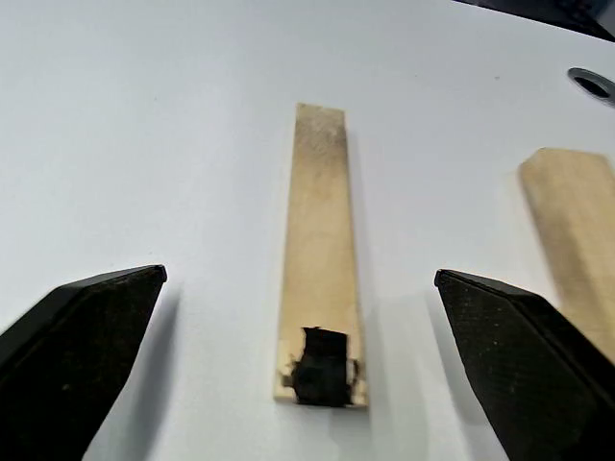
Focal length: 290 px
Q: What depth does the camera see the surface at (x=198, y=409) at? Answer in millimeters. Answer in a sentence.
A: Looking through the camera, the surface at (x=198, y=409) is about 92 millimeters away.
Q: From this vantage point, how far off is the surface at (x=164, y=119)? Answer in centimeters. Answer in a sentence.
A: The z-distance from the camera to the surface at (x=164, y=119) is 15.7 centimeters.
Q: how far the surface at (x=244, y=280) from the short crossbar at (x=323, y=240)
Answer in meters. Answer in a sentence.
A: Between the surface at (x=244, y=280) and the short crossbar at (x=323, y=240), the distance is 0.035 meters.
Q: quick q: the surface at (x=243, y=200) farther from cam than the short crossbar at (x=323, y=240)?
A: yes
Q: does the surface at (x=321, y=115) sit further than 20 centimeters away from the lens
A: no
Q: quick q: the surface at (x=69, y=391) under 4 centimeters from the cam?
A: no
